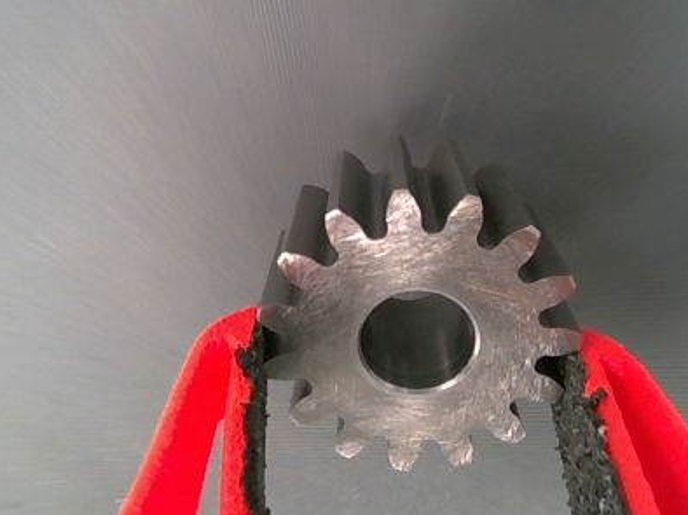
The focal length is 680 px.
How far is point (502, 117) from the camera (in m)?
0.12
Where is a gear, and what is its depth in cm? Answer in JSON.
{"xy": [454, 329], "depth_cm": 9.5}
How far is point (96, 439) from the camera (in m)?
0.16
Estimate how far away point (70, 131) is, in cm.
12.5
